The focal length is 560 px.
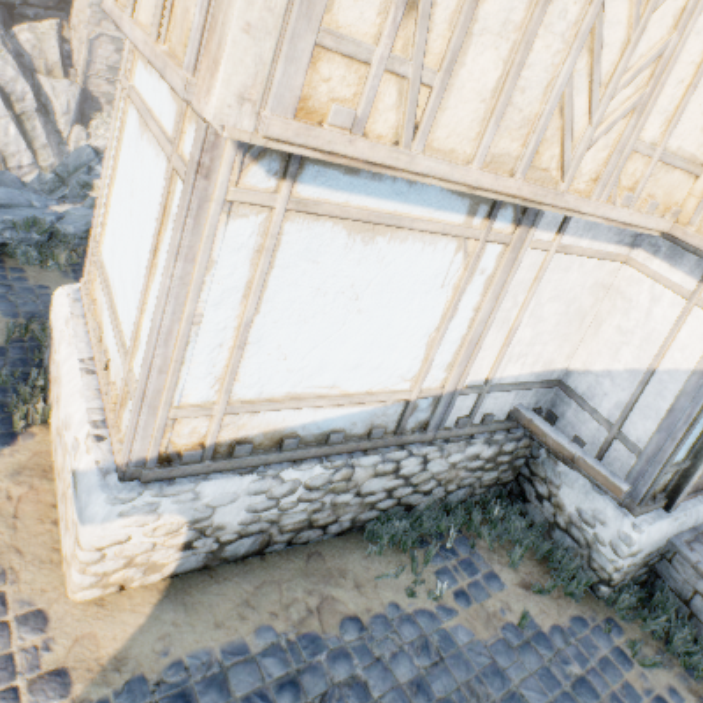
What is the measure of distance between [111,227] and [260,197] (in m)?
2.63

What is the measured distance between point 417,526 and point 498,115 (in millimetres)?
4720

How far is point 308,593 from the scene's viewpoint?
5629mm

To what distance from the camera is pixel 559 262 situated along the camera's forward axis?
5.68 m

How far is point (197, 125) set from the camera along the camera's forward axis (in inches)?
136

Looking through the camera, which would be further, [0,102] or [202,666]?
[0,102]

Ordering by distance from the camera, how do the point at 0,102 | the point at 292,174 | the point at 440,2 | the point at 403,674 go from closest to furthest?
the point at 440,2 < the point at 292,174 < the point at 403,674 < the point at 0,102

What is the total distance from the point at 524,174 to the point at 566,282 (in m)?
2.40

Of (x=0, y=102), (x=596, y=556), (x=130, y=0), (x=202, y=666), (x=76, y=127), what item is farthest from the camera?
(x=76, y=127)

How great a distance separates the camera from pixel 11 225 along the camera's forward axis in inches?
350

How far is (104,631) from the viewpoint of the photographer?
4884 millimetres

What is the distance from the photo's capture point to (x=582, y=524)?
6.66m

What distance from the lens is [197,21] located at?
2.87 metres

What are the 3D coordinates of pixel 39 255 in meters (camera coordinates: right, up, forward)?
(-4.54, 1.49, 8.79)

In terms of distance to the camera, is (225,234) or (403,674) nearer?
(225,234)

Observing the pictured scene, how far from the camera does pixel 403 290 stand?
4899 mm

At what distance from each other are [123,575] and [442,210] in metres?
3.93

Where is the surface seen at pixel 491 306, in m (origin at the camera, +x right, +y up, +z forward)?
(1.42, 0.47, 5.52)

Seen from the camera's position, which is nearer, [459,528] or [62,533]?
[62,533]

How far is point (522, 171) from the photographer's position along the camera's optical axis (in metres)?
3.84

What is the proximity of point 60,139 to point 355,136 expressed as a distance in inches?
1305

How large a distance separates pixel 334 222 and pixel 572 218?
2.67 meters

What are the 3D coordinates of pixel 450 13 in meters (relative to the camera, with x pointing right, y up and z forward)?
(0.57, 1.94, 2.94)
